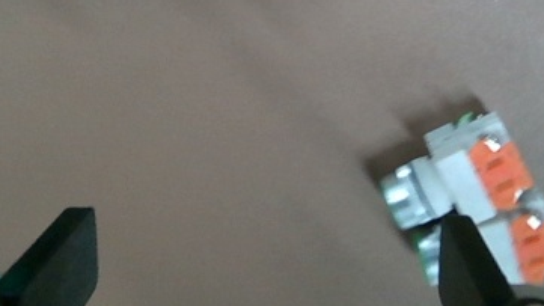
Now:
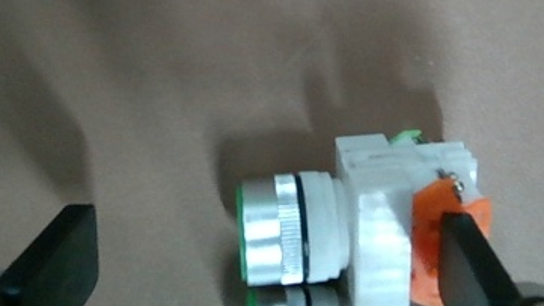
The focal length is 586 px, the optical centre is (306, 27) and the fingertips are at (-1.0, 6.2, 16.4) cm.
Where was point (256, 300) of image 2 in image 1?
[414, 236]
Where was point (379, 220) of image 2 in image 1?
[456, 172]
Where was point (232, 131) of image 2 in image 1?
[367, 153]
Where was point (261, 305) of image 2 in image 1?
[422, 238]
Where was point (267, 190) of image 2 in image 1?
[393, 177]
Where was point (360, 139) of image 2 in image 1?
[438, 130]
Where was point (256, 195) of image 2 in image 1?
[389, 182]
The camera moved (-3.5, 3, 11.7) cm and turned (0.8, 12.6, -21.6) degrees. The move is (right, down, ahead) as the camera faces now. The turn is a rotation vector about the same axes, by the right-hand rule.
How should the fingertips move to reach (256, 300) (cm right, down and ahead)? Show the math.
Match in image 1: (414, 236)
Lens distortion: small
Corrected for the turn = (414, 236) rotated by (-0.8, -12.6, 21.6) degrees = (201, 246)
Disparity in x = 201 - 256 = -55 px
Pixels from centre = 201 - 306 = -105 px
Depth = (focal length * move right - pixels from centre * move ahead) / disparity = (586 * (-3.5) - (-105) * 11.7) / (-55) = (-2051 - (-1228.5)) / (-55) = -822.5 / (-55) = 15.0 cm
Right of the camera = (x - centre x) * depth / focal length = (256 - 306) * 15.0 / 586 = -1.3 cm
Down from the camera = (y - centre y) * depth / focal length = (300 - 27) * 15.0 / 586 = 7.0 cm
Offset = (right, down, depth) - fingertips = (-1.3, 7.0, 15.0) - (-1.0, 6.2, 16.4) = (-0.3, 0.8, -1.4) cm
Between the fingers? yes
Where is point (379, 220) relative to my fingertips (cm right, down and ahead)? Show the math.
Match in image 1: (456, 172)
Lens distortion: small
Corrected for the turn = (456, 172) rotated by (-0.8, -12.6, 21.6) degrees = (264, 198)
Disparity in x = 264 - 379 = -115 px
Pixels from centre = 264 - 306 = -42 px
Depth = (focal length * move right - pixels from centre * move ahead) / disparity = (586 * (-3.5) - (-42) * 11.7) / (-115) = (-2051 - (-491.4)) / (-115) = -1559.6 / (-115) = 13.6 cm
Right of the camera = (x - centre x) * depth / focal length = (379 - 306) * 13.6 / 586 = 1.7 cm
Down from the camera = (y - centre y) * depth / focal length = (220 - 27) * 13.6 / 586 = 4.5 cm
Offset = (right, down, depth) - fingertips = (1.7, 4.5, 13.6) - (-1.0, 6.2, 16.4) = (2.7, -1.7, -2.8) cm
Between the fingers? no
